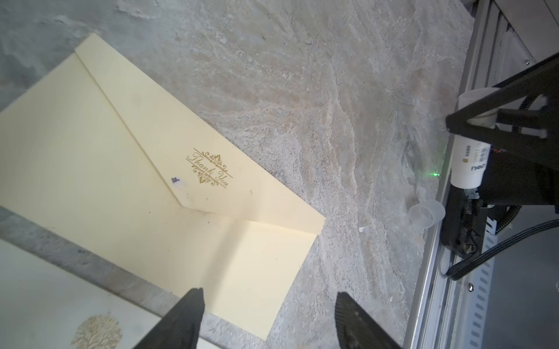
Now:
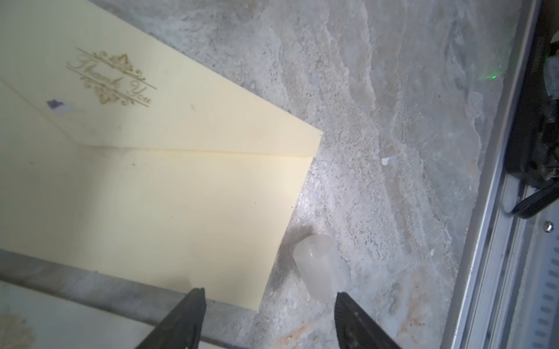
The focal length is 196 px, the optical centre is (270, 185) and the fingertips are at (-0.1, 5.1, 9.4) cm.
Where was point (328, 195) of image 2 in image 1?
[323, 250]
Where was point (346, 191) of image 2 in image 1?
[335, 248]
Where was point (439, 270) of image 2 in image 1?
[396, 313]
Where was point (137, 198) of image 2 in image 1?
[207, 245]
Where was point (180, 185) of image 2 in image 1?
[233, 239]
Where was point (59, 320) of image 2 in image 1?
[136, 324]
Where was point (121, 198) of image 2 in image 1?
[197, 244]
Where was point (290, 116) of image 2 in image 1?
[305, 203]
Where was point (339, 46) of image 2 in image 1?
[336, 152]
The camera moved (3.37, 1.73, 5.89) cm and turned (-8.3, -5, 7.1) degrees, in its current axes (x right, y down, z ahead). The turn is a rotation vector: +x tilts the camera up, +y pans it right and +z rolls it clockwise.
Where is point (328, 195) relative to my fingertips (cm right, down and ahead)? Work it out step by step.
Match in image 1: (323, 250)
Lens distortion: small, but non-square pixels can throw off triangulation
Depth ~ 13.2 cm
Right of the camera = (x - centre x) * depth / focal length = (328 - 270) * 13.2 / 196 = 3.9 cm
Down from the camera = (y - centre y) * depth / focal length = (195 - 185) * 13.2 / 196 = 0.7 cm
Offset = (right, down, depth) - fingertips = (3.9, 0.7, 13.2) - (-0.1, 5.1, 9.4) = (4.0, -4.4, 3.8) cm
Is that point where the fingertips would close? no
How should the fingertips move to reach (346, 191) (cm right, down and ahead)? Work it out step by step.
Match in image 1: (335, 248)
Lens distortion: small, but non-square pixels can throw off triangulation
Depth ~ 13.6 cm
Right of the camera = (x - centre x) * depth / focal length = (346 - 270) * 13.6 / 196 = 5.3 cm
Down from the camera = (y - centre y) * depth / focal length = (191 - 185) * 13.6 / 196 = 0.4 cm
Offset = (right, down, depth) - fingertips = (5.3, 0.4, 13.6) - (-0.1, 5.1, 9.4) = (5.4, -4.7, 4.2) cm
Is that point where the fingertips would close? no
